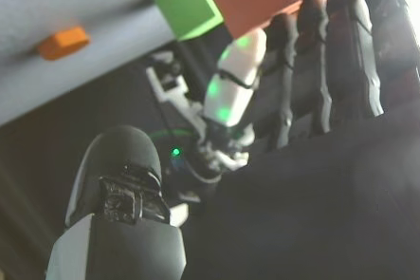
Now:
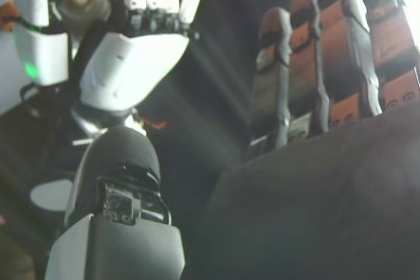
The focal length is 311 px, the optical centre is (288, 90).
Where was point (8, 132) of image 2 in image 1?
[5, 142]
